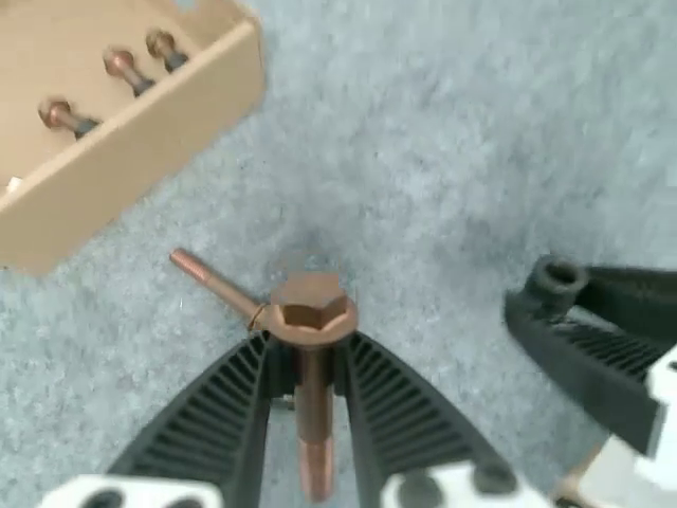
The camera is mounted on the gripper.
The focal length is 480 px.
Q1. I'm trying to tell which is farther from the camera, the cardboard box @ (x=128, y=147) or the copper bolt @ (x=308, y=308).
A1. cardboard box

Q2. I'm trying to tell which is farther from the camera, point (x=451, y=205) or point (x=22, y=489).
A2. point (x=451, y=205)

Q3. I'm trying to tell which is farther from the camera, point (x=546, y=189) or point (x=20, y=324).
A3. point (x=546, y=189)

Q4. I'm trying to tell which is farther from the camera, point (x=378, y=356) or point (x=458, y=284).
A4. point (x=458, y=284)

